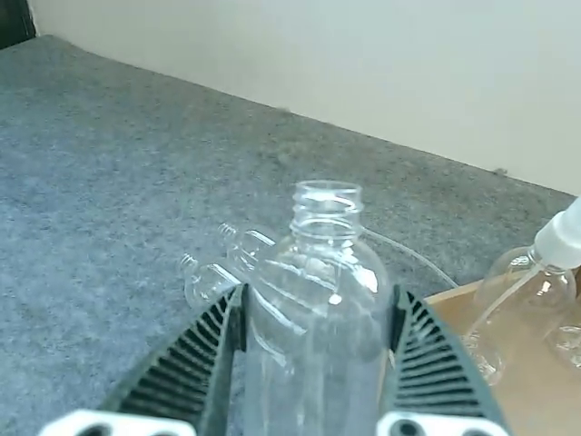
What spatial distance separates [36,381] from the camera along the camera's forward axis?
0.791ft

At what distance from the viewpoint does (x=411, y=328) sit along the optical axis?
0.11 m

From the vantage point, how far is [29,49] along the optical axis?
631mm

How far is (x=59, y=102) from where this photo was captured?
1.664ft

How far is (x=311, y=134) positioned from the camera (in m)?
0.49

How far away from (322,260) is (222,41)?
481 millimetres

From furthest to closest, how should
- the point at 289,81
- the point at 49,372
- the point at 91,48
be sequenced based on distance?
the point at 91,48 > the point at 289,81 > the point at 49,372

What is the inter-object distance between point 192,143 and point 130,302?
0.22 meters

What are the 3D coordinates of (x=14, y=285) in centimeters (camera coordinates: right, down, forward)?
(-20.4, 4.8, 29.3)

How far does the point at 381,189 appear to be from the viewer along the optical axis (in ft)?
1.37

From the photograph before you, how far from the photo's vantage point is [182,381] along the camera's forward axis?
3.52 inches

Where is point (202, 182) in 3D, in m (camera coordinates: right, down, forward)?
(-0.097, -0.036, 0.404)

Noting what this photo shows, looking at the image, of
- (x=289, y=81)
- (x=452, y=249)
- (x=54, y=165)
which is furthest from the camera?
(x=289, y=81)

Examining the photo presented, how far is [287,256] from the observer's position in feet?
0.41

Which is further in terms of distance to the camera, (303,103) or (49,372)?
(303,103)

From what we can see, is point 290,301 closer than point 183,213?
Yes

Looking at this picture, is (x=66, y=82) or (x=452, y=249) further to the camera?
(x=66, y=82)

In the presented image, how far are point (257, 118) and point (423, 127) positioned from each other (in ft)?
0.66

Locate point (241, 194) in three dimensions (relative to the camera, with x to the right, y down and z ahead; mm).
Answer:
(-57, -23, 393)

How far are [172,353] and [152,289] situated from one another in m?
0.22

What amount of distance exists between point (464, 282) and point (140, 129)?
1.239ft

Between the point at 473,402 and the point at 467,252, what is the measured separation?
29.2 cm

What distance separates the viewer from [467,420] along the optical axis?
78 millimetres
